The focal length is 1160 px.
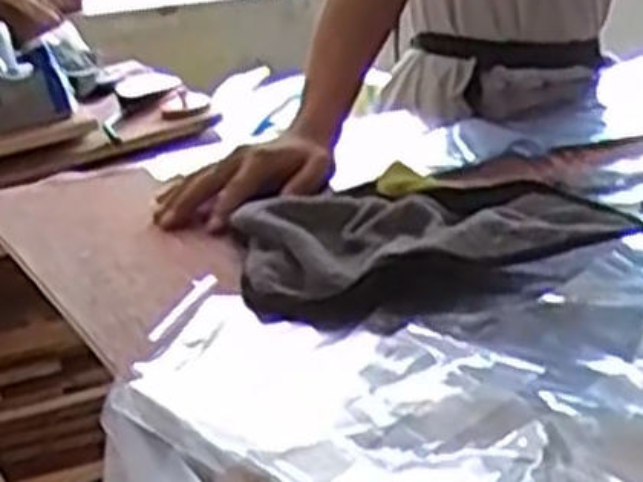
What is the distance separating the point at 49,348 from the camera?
1634 millimetres

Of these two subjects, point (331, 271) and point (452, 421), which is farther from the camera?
point (331, 271)

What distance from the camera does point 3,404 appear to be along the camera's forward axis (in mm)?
1656

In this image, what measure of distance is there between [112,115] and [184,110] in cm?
10.6

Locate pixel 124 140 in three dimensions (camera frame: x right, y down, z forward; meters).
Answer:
(-0.261, -0.135, 1.569)

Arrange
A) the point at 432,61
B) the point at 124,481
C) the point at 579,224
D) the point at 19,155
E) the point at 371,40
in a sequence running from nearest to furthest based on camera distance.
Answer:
the point at 124,481 → the point at 579,224 → the point at 371,40 → the point at 432,61 → the point at 19,155

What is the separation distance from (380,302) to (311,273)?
7.4 centimetres

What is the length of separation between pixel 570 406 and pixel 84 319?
352 mm

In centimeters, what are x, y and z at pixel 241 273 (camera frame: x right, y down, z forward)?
(-5.4, 2.2, 79.8)

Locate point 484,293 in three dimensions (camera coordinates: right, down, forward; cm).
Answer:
(10.1, 3.2, 71.3)

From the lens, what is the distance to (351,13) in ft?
3.272

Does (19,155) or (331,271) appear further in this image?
(19,155)

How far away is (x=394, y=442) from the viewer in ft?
1.883

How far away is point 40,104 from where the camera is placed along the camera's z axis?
1516 millimetres

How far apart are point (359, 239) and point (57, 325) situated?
91.6 centimetres

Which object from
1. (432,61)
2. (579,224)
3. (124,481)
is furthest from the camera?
(432,61)

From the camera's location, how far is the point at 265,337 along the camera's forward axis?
0.714 meters

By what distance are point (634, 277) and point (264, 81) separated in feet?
6.163

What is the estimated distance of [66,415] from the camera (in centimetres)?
169.9

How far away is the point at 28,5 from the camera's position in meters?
1.827

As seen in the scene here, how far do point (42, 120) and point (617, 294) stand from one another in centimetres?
101.8

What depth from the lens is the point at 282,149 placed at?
95.0 cm

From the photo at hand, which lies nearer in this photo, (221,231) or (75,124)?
(221,231)
